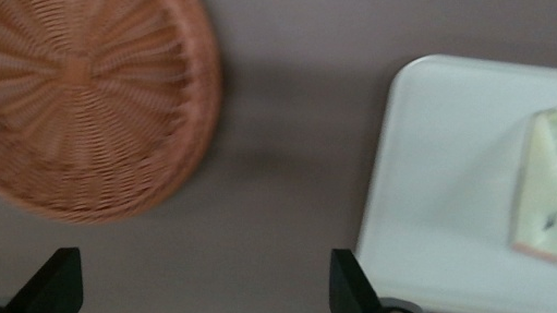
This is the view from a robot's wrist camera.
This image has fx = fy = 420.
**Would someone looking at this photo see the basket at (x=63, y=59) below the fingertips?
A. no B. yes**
A

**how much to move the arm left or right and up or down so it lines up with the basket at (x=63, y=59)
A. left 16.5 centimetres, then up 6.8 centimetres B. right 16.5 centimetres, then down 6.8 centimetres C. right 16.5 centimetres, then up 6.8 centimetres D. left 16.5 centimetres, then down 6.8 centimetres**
A

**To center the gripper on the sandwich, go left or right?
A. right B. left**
A

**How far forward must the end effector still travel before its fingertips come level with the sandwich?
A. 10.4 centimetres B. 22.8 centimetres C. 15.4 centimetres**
B

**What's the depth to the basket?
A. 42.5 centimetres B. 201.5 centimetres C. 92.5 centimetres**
A

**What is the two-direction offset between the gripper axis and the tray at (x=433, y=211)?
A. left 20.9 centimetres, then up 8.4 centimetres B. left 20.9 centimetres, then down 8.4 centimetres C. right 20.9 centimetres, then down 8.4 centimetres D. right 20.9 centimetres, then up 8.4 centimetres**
C

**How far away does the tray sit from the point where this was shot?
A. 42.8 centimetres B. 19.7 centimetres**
A

